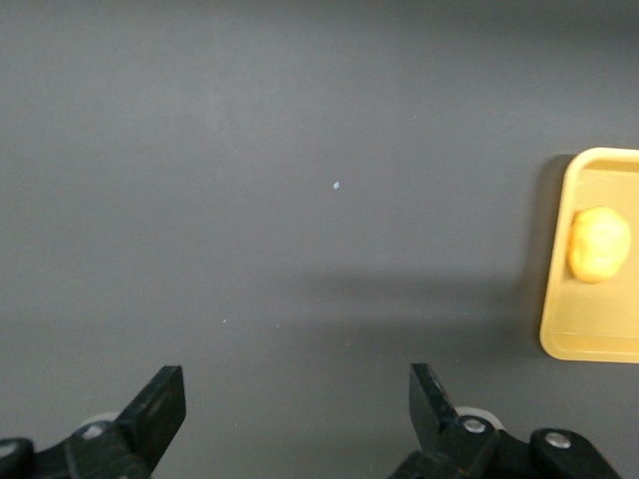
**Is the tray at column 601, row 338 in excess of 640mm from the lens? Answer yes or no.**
No.

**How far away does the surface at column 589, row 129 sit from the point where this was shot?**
The camera is 470mm from the surface at column 589, row 129.

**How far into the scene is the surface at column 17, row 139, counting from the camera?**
Looks like 452mm.

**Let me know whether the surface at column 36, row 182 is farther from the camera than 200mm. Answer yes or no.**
Yes.

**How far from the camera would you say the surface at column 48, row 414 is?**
Maybe 506mm.

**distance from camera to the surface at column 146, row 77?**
Maybe 447mm.

